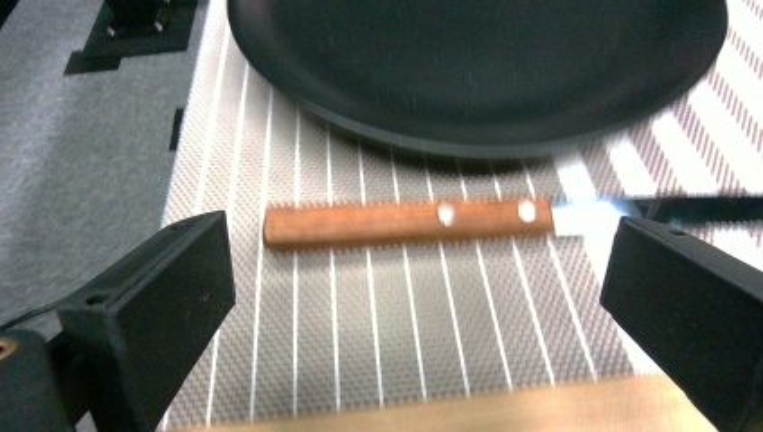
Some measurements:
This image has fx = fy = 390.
A ruler laid along the reddish-brown handle would read about 0.10m.
